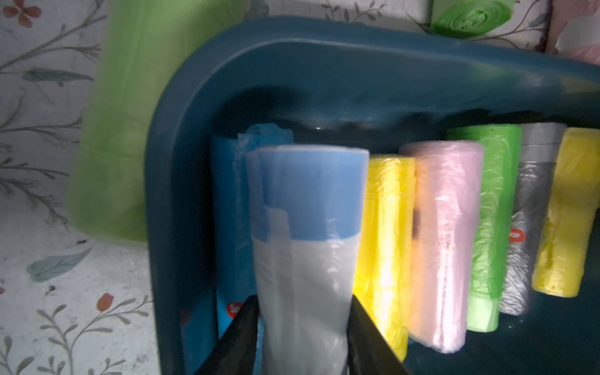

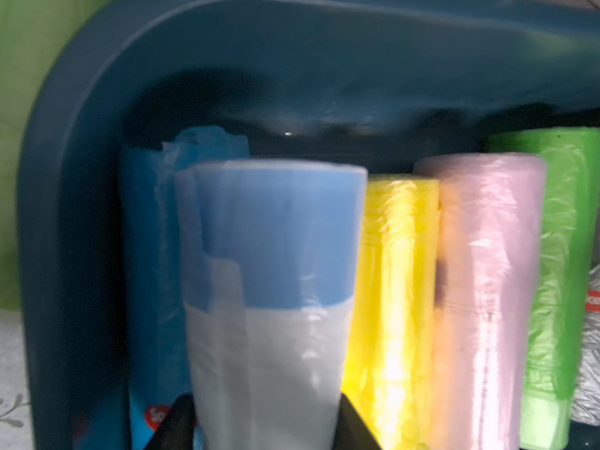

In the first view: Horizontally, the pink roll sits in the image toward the right.
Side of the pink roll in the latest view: right.
